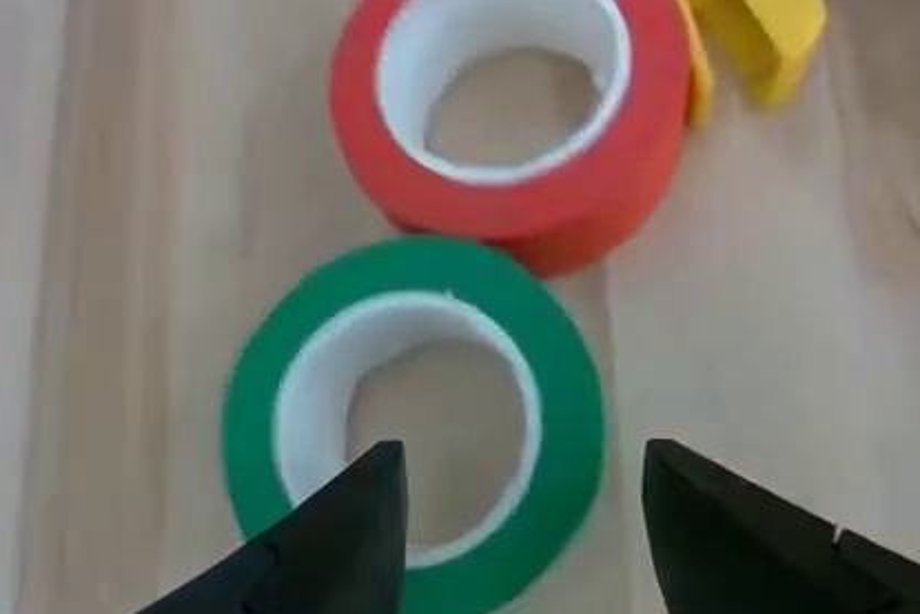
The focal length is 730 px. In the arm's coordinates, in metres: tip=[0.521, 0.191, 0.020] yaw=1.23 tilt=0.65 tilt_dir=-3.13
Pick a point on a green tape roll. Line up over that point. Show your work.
Green tape roll: pixel (420, 291)
Spot straight below the gripper: (541, 483)
Gap right in the image ≈ -0.017 m
Gap up in the image ≈ 0.030 m
Image right, in the arm's axes = (cos(yaw), sin(yaw)) = (cos(1.23), sin(1.23)) = (0.334, 0.942)
Image up, in the arm's axes = (-sin(yaw), cos(yaw)) = (-0.942, 0.334)
Move = gap right × image right + gap up × image up = -0.017 × (0.334, 0.942) + 0.030 × (-0.942, 0.334) = (-0.034, -0.006) m
Goal = tip + move = (0.521, 0.191) + (-0.034, -0.006) = (0.487, 0.185) m
Length of the move = √((-0.034)² + (-0.006)²) = 0.035 m
Lined up before moving (within 0.02 m)? 0.035 ≥ 0.02, so no
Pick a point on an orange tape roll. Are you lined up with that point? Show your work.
Orange tape roll: pixel (553, 207)
Spot straight below the gripper: (541, 483)
Gap right in the image ≈ 0.004 m
Gap up in the image ≈ 0.044 m
Image right, in the arm's axes = (cos(yaw), sin(yaw)) = (cos(1.23), sin(1.23)) = (0.334, 0.942)
Image up, in the arm's axes = (-sin(yaw), cos(yaw)) = (-0.942, 0.334)
Move = gap right × image right + gap up × image up = 0.004 × (0.334, 0.942) + 0.044 × (-0.942, 0.334) = (-0.040, 0.018) m
Goal = tip + move = (0.521, 0.191) + (-0.040, 0.018) = (0.481, 0.209) m
Length of the move = √((-0.040)² + 0.018²) = 0.044 m
Lined up (within 0.02 m)? 0.044 ≥ 0.02, so no
